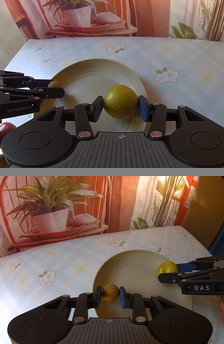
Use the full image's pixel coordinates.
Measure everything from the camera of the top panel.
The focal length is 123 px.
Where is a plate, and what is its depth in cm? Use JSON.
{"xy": [87, 76], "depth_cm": 23.1}
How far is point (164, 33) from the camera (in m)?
0.399
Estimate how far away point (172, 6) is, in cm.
31.2
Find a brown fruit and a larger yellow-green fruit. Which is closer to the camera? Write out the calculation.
Brown fruit: pixel (53, 84), depth ≈ 18.2 cm
Larger yellow-green fruit: pixel (120, 101), depth ≈ 12.0 cm
Compare the depths: 12.0 < 18.2
Answer: larger yellow-green fruit
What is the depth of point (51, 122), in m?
0.061
